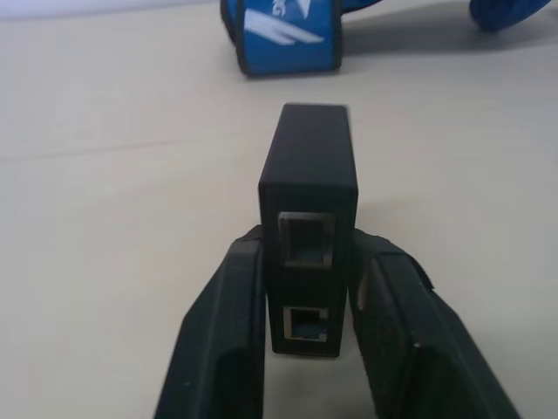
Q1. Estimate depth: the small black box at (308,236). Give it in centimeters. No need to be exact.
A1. ~8 cm.

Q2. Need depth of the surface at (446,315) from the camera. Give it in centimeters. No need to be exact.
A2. ~6 cm.

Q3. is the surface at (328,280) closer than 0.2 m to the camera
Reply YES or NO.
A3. YES.

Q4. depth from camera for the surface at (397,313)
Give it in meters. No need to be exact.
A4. ~0.06 m.

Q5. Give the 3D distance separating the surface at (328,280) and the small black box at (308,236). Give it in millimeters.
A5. ~12 mm.

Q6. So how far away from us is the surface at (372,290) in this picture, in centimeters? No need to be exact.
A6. ~7 cm.

